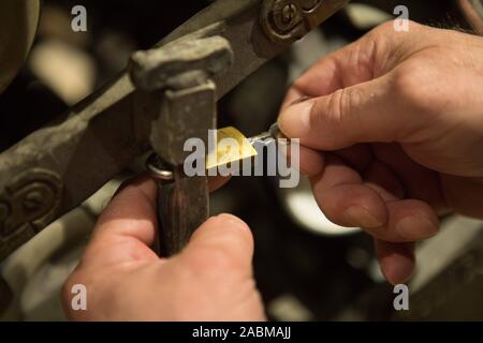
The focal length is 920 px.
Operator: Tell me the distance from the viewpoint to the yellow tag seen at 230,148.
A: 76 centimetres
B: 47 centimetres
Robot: B
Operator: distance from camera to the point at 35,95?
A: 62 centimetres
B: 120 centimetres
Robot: A
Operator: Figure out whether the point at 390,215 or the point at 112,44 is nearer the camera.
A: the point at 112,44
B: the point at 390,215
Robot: B
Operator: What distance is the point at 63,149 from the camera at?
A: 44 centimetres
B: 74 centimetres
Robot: A
